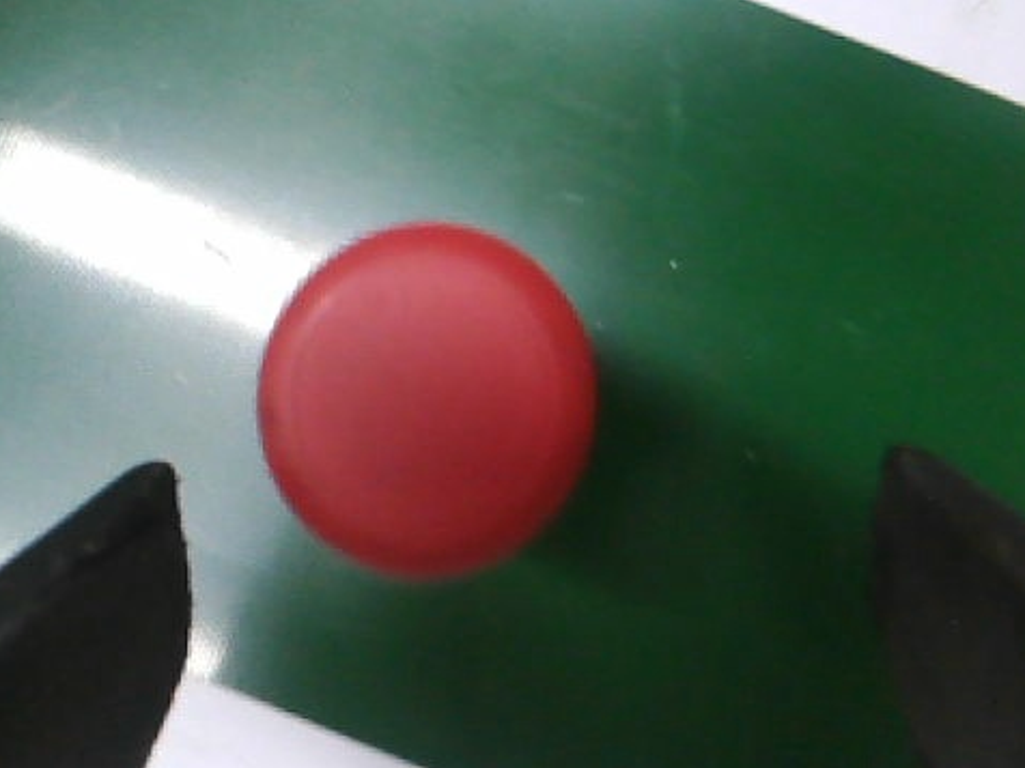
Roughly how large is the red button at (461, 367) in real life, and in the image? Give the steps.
Actual size: about 4.0 cm
Endpoints: (307, 522), (551, 278)
Size in the image = sqrt((551 - 307)^2 + (522 - 278)^2) = 345 px
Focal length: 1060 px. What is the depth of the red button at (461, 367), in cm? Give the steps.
Depth = focal length * actual size / size in the image = 1060 * 4.0 / 345 = 12.3 cm
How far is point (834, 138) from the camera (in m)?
0.200
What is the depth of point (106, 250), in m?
0.193
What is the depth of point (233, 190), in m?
0.196
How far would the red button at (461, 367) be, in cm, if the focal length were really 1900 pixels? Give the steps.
Depth = focal length * actual size / size in the image = 1900 * 4.0 / 345 = 22.0 cm
